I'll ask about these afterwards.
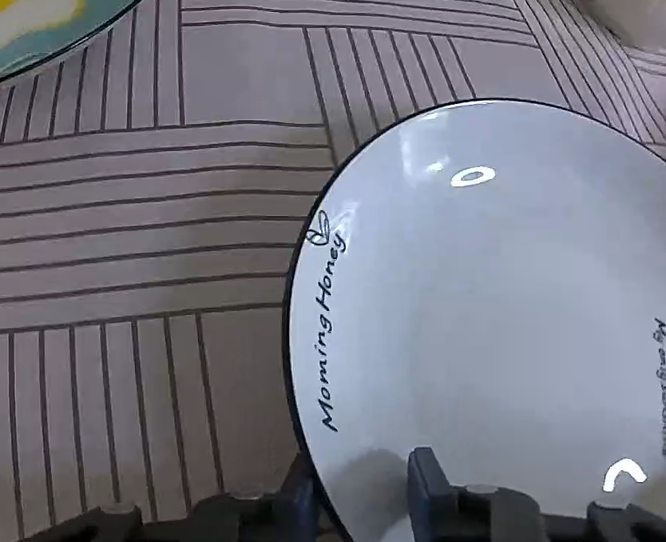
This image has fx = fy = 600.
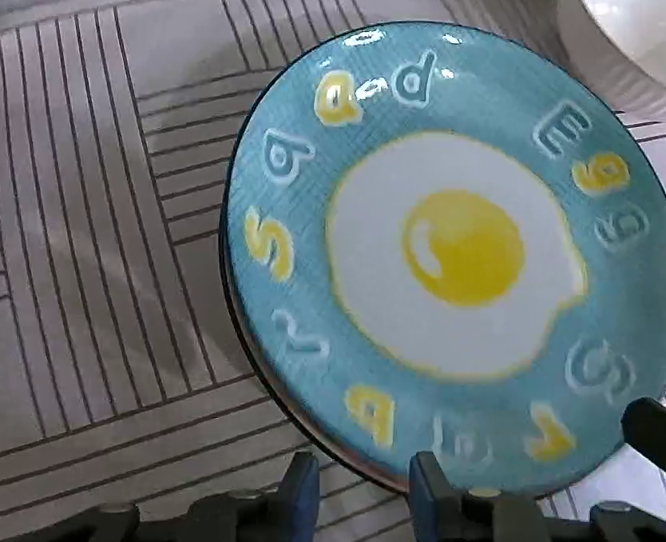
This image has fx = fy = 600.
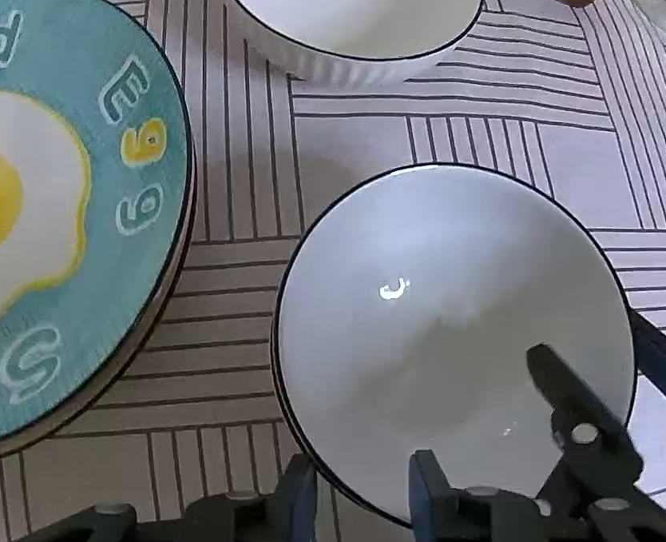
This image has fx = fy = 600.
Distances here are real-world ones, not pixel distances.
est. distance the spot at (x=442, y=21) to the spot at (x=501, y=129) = 6.7 centimetres
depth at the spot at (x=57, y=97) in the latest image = 22.8 centimetres
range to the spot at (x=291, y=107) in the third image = 27.3 centimetres
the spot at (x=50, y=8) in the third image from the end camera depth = 22.4 centimetres
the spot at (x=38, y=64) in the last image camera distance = 22.7 centimetres
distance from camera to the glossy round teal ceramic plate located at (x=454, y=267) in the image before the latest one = 23.5 centimetres
